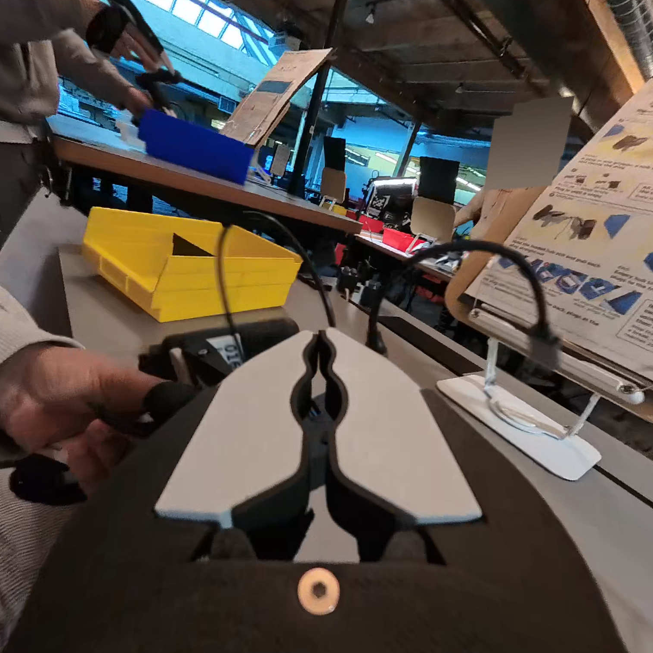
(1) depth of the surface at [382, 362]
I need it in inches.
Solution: around 4.2 in
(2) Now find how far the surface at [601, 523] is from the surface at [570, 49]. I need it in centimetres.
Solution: around 473.6 cm
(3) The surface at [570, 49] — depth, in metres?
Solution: around 3.577 m
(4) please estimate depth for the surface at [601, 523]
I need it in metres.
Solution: around 0.377 m
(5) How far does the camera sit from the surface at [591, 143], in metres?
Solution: around 0.540 m
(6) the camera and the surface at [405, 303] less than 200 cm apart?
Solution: nope
